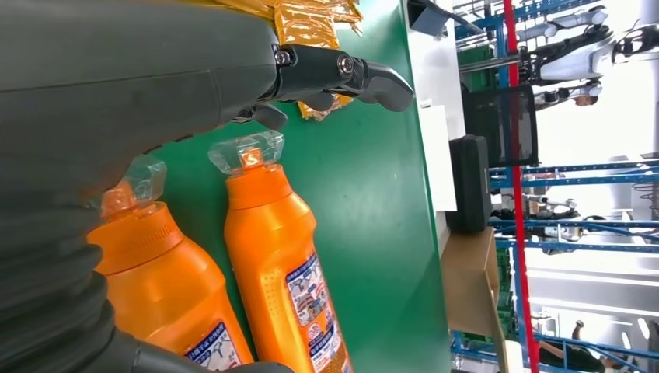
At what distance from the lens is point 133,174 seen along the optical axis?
0.18 meters
